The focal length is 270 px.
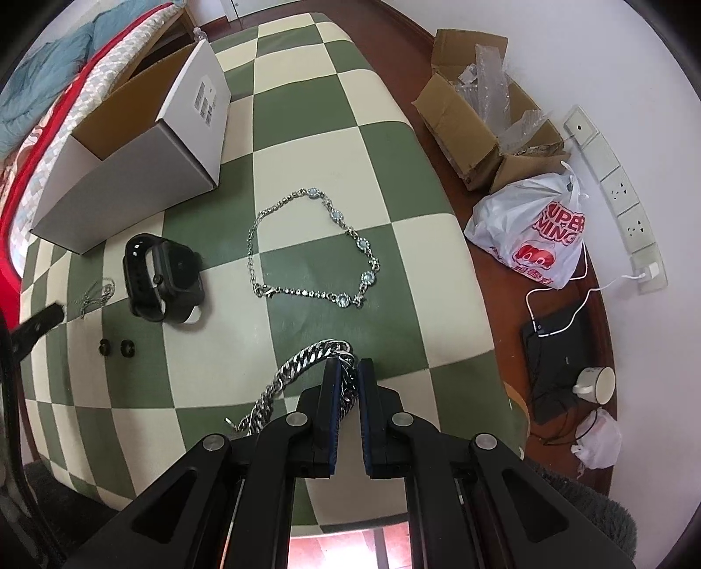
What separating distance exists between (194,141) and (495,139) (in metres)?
0.56

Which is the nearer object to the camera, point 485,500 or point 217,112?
point 485,500

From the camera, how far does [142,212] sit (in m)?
0.15

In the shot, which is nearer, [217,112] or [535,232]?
[217,112]

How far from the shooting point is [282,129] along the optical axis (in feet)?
0.55

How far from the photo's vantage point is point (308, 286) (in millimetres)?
144

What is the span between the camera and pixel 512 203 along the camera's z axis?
48.2 centimetres

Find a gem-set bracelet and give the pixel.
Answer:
(316, 250)

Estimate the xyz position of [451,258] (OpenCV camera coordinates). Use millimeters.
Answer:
(57, -22, 142)

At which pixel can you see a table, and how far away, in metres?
(307, 131), 0.165 metres

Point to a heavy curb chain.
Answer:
(298, 362)

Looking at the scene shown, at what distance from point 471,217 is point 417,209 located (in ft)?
1.76

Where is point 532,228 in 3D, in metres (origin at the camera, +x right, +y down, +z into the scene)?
(0.377, -0.141, 0.447)

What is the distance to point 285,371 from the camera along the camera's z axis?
13.5cm

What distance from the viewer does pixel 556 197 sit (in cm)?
39.6

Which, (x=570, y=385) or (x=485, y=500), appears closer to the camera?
(x=485, y=500)

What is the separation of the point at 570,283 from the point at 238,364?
79.8 cm

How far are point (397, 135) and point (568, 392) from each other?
731 millimetres

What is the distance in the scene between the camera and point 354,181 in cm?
15.4

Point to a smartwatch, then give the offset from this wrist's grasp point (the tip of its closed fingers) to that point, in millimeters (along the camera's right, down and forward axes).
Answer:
[164, 280], offset (-96, -45, -13)

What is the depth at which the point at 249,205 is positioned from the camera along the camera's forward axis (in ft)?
0.51
